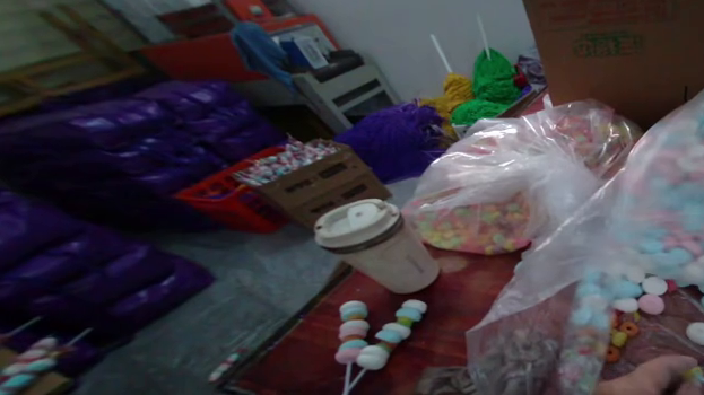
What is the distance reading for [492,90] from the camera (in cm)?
174.3

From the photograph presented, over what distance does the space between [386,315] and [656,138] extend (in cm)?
42.6

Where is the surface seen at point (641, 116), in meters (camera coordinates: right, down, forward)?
(0.445, -0.198, 0.496)

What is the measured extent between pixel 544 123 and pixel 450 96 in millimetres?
1583

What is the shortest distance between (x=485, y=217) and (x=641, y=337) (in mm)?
289

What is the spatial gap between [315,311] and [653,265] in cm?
41.7

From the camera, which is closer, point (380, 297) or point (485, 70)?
point (380, 297)

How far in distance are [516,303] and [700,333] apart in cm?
17.5

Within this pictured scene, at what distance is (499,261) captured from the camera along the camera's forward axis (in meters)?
0.452

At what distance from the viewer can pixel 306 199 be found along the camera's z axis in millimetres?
1912

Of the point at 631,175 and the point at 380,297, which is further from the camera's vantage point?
the point at 380,297

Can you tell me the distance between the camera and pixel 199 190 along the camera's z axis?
7.918ft

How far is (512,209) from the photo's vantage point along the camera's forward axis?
466 mm

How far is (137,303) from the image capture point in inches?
72.51

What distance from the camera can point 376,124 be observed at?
2.247 meters

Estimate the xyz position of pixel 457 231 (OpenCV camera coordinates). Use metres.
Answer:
(0.128, 0.061, 0.514)

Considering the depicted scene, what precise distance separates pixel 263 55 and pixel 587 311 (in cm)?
232.1

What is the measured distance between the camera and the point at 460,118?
182.2cm

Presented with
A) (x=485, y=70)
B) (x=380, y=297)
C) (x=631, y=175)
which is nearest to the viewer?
(x=631, y=175)

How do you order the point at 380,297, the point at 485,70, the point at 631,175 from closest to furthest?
the point at 631,175
the point at 380,297
the point at 485,70

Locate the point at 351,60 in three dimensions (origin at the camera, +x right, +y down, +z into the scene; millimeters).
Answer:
(15, -1091, 2558)

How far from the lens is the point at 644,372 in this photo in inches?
6.84
